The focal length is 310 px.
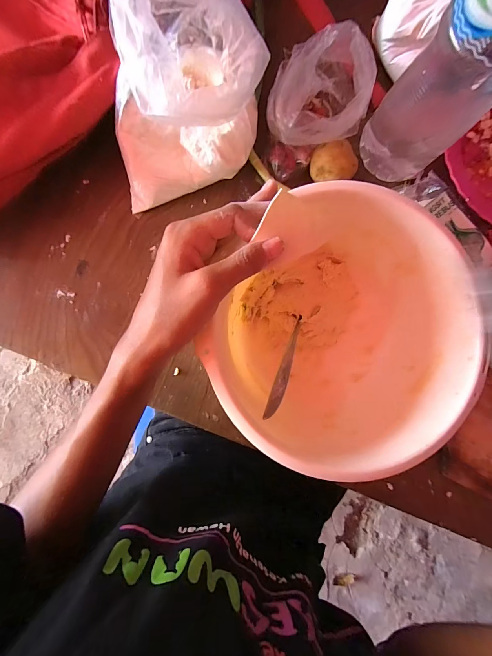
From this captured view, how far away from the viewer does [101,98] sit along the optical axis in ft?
0.93

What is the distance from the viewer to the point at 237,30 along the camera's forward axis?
24.1 centimetres

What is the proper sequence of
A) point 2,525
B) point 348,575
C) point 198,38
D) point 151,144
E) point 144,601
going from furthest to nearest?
point 348,575 > point 151,144 > point 198,38 > point 2,525 > point 144,601

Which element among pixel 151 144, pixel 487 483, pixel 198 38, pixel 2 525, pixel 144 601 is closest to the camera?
pixel 144 601

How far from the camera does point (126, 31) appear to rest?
23.3cm

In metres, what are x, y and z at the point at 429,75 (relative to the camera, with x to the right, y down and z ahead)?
(0.153, -0.210, 0.258)

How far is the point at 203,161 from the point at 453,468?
1.413 ft

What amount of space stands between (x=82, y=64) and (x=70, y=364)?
284mm

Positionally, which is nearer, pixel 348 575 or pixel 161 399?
pixel 161 399

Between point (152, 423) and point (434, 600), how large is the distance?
1.37m

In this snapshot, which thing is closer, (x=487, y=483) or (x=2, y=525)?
(x=2, y=525)

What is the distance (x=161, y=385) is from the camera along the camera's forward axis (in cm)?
33.3

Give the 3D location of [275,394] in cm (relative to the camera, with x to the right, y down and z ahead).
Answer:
(2.6, 5.9, 27.6)

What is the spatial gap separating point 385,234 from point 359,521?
3.858ft

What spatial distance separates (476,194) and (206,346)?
38.0 cm

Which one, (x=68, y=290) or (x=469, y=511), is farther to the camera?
(x=469, y=511)

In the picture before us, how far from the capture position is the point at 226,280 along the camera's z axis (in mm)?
200

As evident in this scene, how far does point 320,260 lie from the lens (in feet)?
1.10

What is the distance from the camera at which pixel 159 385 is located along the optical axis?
333 millimetres

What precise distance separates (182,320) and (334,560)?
4.168 ft

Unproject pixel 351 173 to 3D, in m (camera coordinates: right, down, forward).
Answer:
(0.116, -0.170, 0.340)

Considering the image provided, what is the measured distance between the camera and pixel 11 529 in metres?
0.23

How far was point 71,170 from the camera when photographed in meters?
0.33
